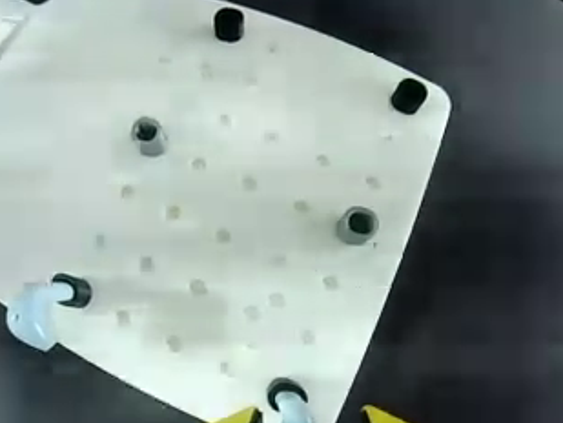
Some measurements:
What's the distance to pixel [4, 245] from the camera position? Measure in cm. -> 12.6 centimeters
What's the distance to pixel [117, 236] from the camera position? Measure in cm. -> 13.0 centimeters
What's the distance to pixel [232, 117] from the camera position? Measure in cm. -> 14.6 centimeters
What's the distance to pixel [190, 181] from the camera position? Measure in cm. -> 13.7 centimeters
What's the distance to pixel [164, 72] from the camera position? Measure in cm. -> 15.1 centimeters
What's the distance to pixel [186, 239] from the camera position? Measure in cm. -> 13.1 centimeters
